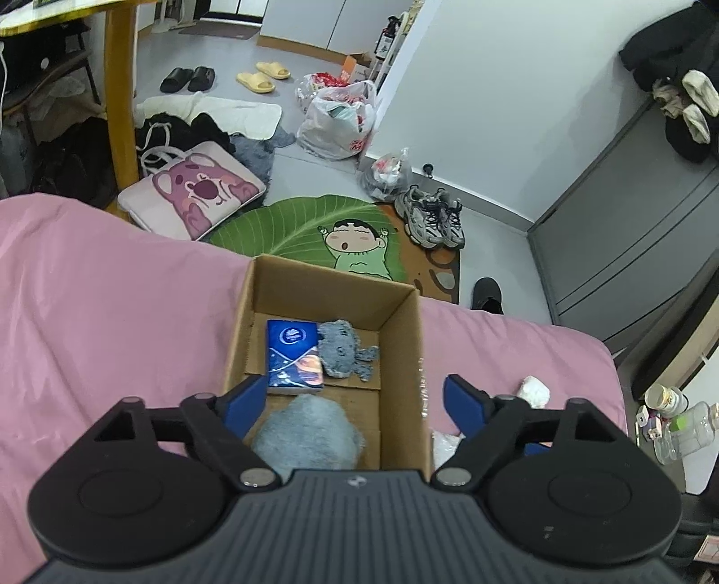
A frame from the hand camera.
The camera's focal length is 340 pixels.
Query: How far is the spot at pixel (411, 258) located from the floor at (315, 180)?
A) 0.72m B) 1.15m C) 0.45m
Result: C
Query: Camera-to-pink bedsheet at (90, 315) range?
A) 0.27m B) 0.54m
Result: A
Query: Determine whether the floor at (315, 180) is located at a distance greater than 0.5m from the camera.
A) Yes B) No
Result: A
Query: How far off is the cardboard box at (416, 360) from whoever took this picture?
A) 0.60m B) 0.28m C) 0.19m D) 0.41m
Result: B
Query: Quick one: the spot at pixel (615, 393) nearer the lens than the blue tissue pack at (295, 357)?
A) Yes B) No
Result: B
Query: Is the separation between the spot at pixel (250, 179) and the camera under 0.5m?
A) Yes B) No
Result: B
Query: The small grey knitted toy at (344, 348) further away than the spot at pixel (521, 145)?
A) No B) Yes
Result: A
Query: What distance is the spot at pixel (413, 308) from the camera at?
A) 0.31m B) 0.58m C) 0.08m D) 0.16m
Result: A
